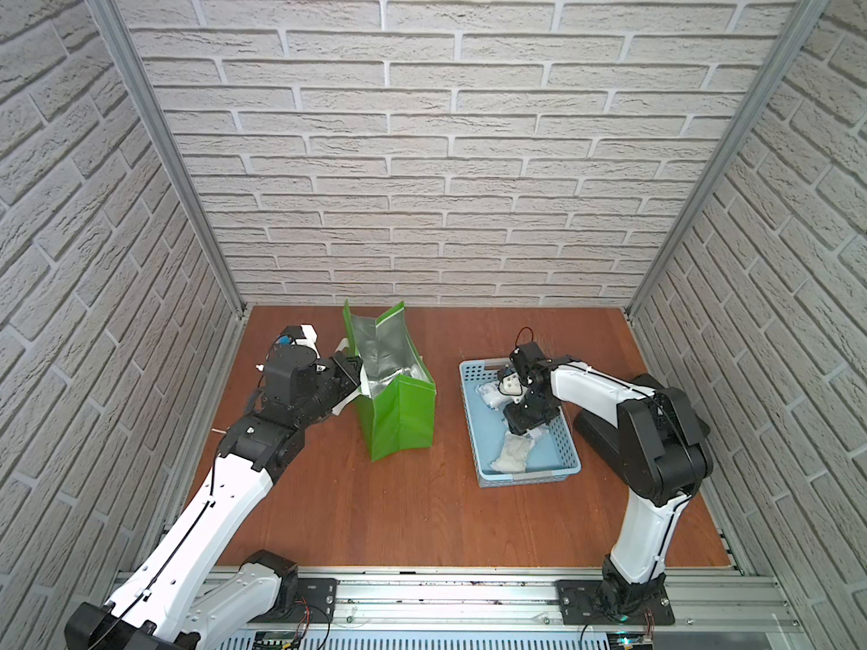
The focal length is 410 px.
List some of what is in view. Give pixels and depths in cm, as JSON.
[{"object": "aluminium base rail", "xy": [417, 617], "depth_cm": 75.7}]
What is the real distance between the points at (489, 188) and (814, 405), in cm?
74.3
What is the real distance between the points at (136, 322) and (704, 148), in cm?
124.1
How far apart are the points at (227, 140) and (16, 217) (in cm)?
44.9
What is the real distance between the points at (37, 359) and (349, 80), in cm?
70.4
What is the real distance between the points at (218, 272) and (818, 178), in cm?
129.0
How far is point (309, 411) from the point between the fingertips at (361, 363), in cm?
17.6
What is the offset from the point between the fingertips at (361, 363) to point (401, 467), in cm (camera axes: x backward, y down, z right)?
-18.6, 24.0, 6.6
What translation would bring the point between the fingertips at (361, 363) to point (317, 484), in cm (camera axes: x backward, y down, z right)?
-15.2, 26.9, -11.4
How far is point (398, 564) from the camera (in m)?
0.805
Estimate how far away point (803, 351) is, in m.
0.718
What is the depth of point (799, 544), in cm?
73.3
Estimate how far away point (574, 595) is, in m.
0.757
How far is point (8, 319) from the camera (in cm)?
55.0
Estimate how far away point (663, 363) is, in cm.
113.1
